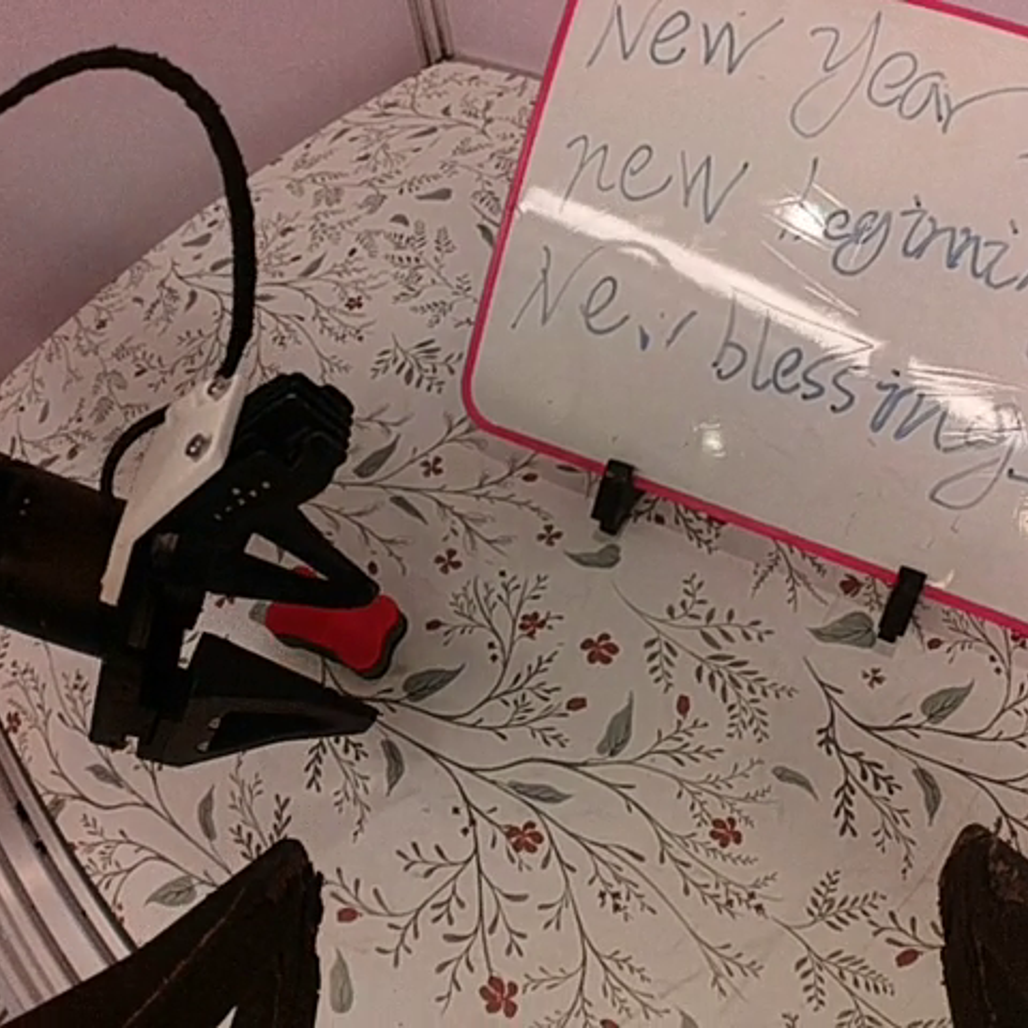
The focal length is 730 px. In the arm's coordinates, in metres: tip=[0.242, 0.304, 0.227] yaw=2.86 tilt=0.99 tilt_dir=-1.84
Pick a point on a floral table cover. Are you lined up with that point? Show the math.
Floral table cover: at (652, 791)
Spot straight below the gripper: (648, 903)
Gap right in the image ~ 0.003 m
Gap up in the image ~ 0.051 m
Image right, in the arm's axes = (cos(yaw), sin(yaw)) = (cos(2.86), sin(2.86)) = (-0.961, 0.278)
Image up, in the arm's axes = (-sin(yaw), cos(yaw)) = (-0.278, -0.961)
Move = gap right * image right + gap up * image up = 0.003 * (-0.961, 0.278) + 0.051 * (-0.278, -0.961) = (-0.017, -0.048) m
Target = tip + move = (0.242, 0.304) + (-0.017, -0.048) = (0.225, 0.256) m
Distance to move = sqrt((-0.017)**2 + (-0.048)**2) = 0.051 m
Lined up (within 0.02 m)? 0.051 >= 0.02, so no
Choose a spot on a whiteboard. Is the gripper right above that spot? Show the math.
Whiteboard: at (853, 266)
Spot straight below the gripper: (648, 903)
Gap right in the image ~ 0.105 m
Gap up in the image ~ 0.250 m
Image right, in the arm's axes = (cos(yaw), sin(yaw)) = (cos(2.86), sin(2.86)) = (-0.961, 0.278)
Image up, in the arm's axes = (-sin(yaw), cos(yaw)) = (-0.278, -0.961)
Move = gap right * image right + gap up * image up = 0.105 * (-0.961, 0.278) + 0.250 * (-0.278, -0.961) = (-0.170, -0.211) m
Target = tip + move = (0.242, 0.304) + (-0.170, -0.211) = (0.072, 0.093) m
Distance to move = sqrt((-0.170)**2 + (-0.211)**2) = 0.271 m
Lined up (within 0.02 m)? 0.271 >= 0.02, so no
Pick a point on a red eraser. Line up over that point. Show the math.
Red eraser: at (363, 637)
Spot straight below the gripper: (648, 903)
Gap right in the image ~ -0.132 m
Gap up in the image ~ 0.120 m
Image right, in the arm's axes = (cos(yaw), sin(yaw)) = (cos(2.86), sin(2.86)) = (-0.961, 0.278)
Image up, in the arm's axes = (-sin(yaw), cos(yaw)) = (-0.278, -0.961)
Move = gap right * image right + gap up * image up = -0.132 * (-0.961, 0.278) + 0.120 * (-0.278, -0.961) = (0.093, -0.152) m
Target = tip + move = (0.242, 0.304) + (0.093, -0.152) = (0.335, 0.152) m
Distance to move = sqrt(0.093**2 + (-0.152)**2) = 0.178 m
Lined up before the move (within 0.02 m)? 0.178 >= 0.02, so no
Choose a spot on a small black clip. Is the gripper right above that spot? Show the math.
Small black clip: at (900, 609)
Spot straight below the gripper: (648, 903)
Gap right in the image ~ 0.121 m
Gap up in the image ~ 0.121 m
Image right, in the arm's axes = (cos(yaw), sin(yaw)) = (cos(2.86), sin(2.86)) = (-0.961, 0.278)
Image up, in the arm's axes = (-sin(yaw), cos(yaw)) = (-0.278, -0.961)
Move = gap right * image right + gap up * image up = 0.121 * (-0.961, 0.278) + 0.121 * (-0.278, -0.961) = (-0.150, -0.083) m
Target = tip + move = (0.242, 0.304) + (-0.150, -0.083) = (0.092, 0.221) m
Distance to move = sqrt((-0.150)**2 + (-0.083)**2) = 0.171 m
Lined up (within 0.02 m)? 0.171 >= 0.02, so no
